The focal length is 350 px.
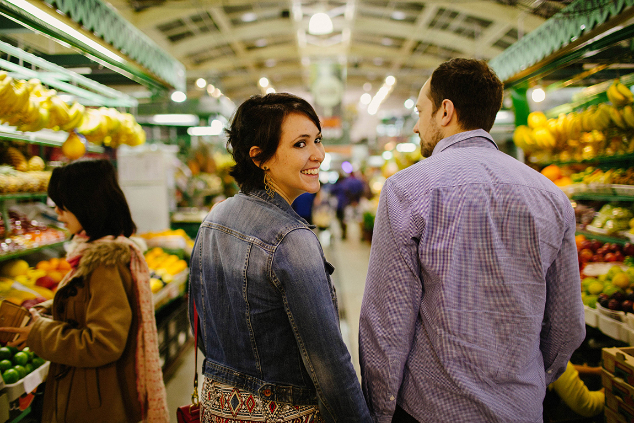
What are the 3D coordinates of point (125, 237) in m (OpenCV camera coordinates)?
(-0.97, 0.13, 1.79)

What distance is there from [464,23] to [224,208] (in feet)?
39.1

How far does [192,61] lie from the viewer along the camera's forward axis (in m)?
13.2

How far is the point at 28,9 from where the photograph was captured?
6.08 feet

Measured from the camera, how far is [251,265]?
1.09 meters

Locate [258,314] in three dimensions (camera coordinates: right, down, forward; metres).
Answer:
(-0.18, 0.32, 1.11)

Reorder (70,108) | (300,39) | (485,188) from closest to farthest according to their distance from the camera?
(485,188) < (70,108) < (300,39)

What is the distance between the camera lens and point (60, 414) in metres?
1.53

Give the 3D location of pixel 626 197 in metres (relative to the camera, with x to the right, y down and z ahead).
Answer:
(2.48, -0.11, 2.83)

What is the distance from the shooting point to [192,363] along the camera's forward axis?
365cm

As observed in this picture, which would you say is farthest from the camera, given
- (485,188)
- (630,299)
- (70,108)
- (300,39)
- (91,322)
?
(300,39)

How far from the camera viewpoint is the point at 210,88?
34.1 feet

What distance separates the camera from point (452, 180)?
114 centimetres

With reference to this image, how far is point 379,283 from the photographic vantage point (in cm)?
118

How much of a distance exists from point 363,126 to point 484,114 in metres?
19.6

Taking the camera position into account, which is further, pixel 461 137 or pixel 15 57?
pixel 15 57

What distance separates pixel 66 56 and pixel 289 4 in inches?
316

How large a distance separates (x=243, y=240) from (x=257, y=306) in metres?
0.21

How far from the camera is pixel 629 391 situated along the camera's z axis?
1796 mm

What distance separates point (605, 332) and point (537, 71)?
7.01ft

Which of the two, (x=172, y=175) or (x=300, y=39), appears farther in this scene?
(x=300, y=39)

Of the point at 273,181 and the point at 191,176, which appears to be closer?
the point at 273,181

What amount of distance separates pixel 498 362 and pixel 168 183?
445 centimetres
